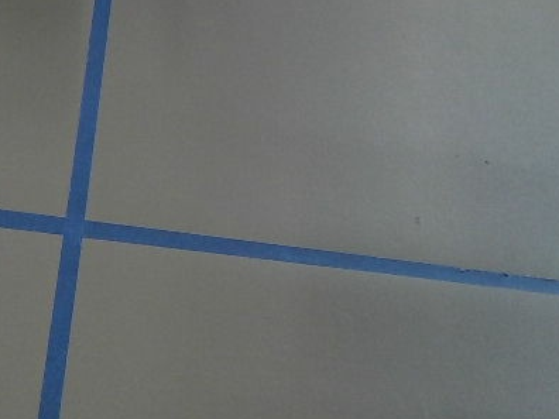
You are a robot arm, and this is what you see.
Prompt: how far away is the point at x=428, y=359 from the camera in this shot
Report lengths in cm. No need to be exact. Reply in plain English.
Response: It's about 38 centimeters away.

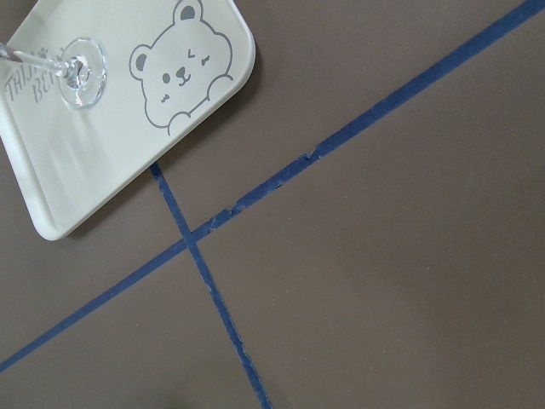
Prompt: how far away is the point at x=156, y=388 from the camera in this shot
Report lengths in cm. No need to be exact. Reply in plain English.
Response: It's about 37 centimeters away.

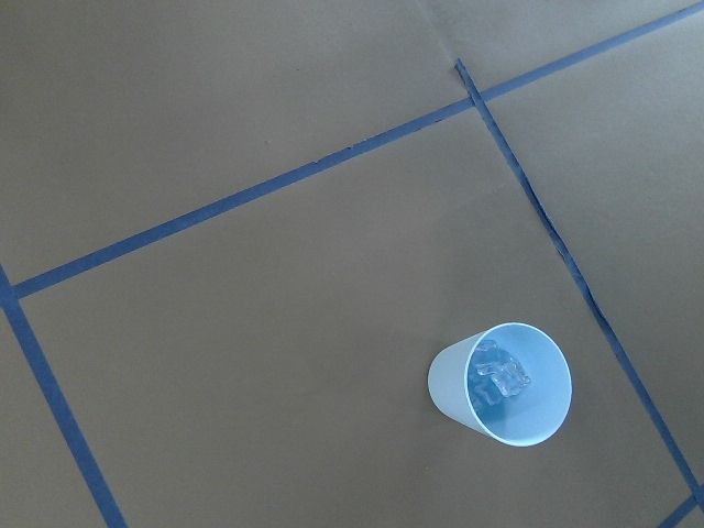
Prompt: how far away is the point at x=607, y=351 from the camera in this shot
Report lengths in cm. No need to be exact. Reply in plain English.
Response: It's about 44 centimeters away.

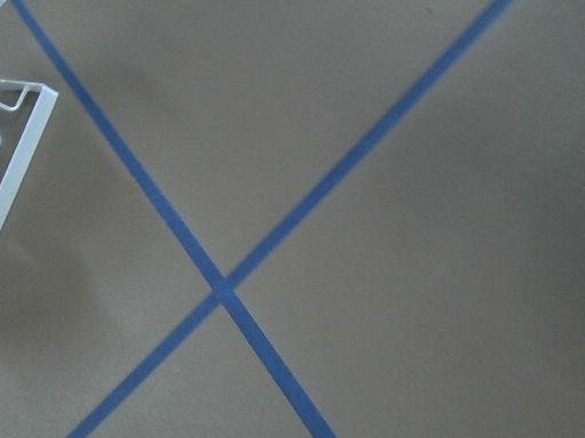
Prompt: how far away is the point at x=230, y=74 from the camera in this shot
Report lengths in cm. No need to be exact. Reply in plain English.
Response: It's about 36 centimeters away.

